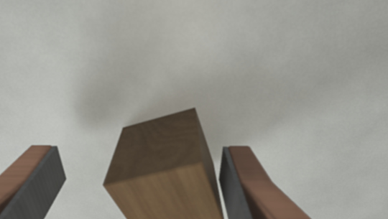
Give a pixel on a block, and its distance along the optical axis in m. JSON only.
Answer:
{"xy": [165, 177], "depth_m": 0.075}

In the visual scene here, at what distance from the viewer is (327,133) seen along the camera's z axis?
11.5 centimetres

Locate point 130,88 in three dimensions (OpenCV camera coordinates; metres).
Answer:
(-0.028, -0.009, 0.096)

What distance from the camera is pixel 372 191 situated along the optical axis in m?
0.14

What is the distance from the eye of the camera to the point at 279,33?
0.292ft

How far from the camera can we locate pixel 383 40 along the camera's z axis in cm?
9.3

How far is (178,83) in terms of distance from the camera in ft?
0.32

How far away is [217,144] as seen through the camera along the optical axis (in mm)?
114

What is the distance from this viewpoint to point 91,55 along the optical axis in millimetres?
87

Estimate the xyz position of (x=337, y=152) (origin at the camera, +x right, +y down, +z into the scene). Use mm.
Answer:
(70, 21, 121)

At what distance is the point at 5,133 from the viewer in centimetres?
10.3
